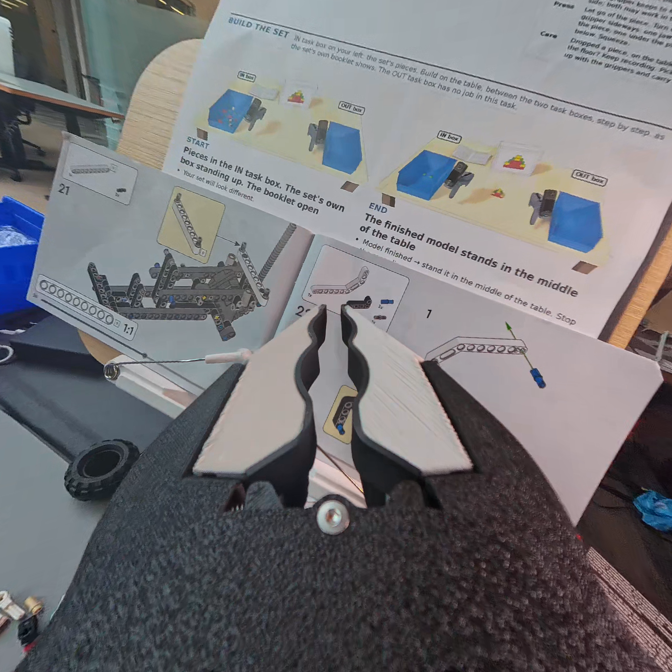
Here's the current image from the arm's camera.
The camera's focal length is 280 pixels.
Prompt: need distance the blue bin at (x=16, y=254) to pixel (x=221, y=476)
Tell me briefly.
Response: I get 0.545 meters.

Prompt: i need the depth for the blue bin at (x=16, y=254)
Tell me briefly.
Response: 0.387 meters.

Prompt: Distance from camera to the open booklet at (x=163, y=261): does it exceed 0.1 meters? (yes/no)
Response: yes

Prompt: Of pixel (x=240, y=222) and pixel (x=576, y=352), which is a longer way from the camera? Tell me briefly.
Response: Looks like pixel (x=240, y=222).

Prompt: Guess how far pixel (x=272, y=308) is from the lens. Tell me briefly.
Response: The camera is 0.176 meters from pixel (x=272, y=308).

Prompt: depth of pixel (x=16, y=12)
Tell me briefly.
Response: Looks like 3.868 meters.

